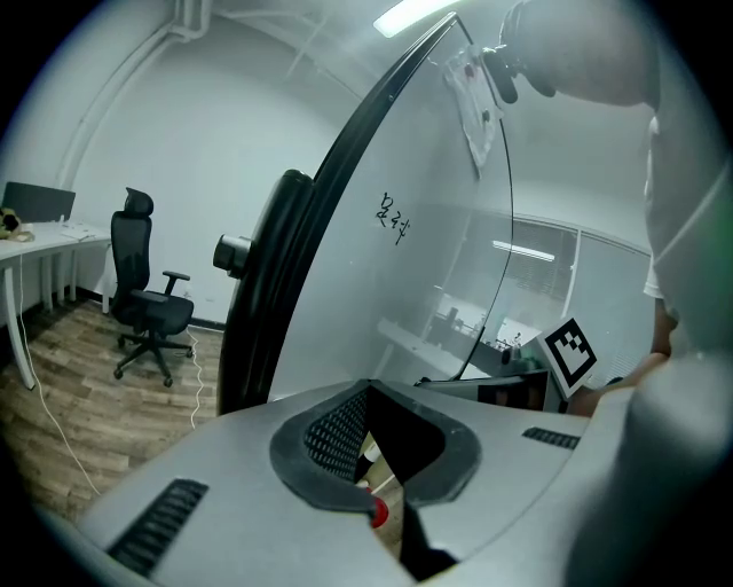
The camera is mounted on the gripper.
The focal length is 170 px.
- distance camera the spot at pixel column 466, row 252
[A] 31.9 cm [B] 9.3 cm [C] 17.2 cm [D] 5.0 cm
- A
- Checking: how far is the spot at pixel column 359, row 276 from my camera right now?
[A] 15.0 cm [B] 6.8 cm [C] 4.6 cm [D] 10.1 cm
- A
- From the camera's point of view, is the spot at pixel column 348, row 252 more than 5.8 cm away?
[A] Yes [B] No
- A
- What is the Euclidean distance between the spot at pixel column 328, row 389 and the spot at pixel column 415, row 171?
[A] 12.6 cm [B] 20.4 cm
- B
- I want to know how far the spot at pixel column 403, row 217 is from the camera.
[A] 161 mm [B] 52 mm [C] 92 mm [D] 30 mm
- A
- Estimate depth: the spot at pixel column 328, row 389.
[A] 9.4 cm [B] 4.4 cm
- A
